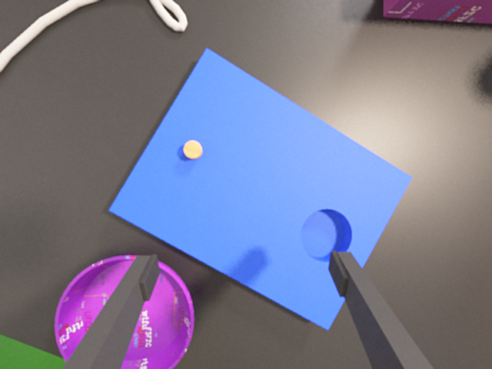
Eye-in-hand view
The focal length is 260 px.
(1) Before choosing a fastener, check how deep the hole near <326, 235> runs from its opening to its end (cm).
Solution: 1.1
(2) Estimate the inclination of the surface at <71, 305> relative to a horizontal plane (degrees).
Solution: 68
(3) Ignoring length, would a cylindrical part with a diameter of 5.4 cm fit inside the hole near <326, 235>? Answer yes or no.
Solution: no
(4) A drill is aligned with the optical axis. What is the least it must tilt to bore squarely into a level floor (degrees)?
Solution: 6
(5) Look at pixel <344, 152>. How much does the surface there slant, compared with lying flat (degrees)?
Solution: 0
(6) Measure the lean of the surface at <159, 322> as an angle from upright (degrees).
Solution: 90
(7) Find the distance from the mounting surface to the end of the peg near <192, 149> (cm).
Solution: 0.8
